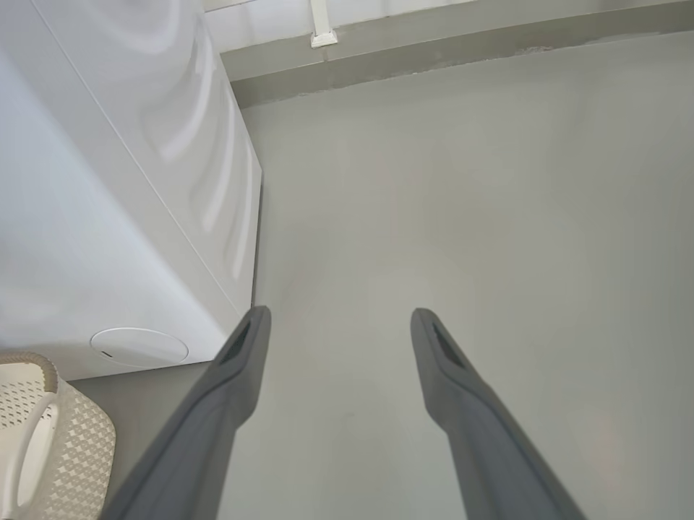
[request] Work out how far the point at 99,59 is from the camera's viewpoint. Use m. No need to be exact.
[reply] 0.23 m.
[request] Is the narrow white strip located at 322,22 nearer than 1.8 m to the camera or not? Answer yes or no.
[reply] Yes.
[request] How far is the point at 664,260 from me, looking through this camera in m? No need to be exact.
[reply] 0.44 m.
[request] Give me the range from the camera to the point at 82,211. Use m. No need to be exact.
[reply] 0.24 m.
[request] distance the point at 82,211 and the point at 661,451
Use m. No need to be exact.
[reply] 0.53 m.
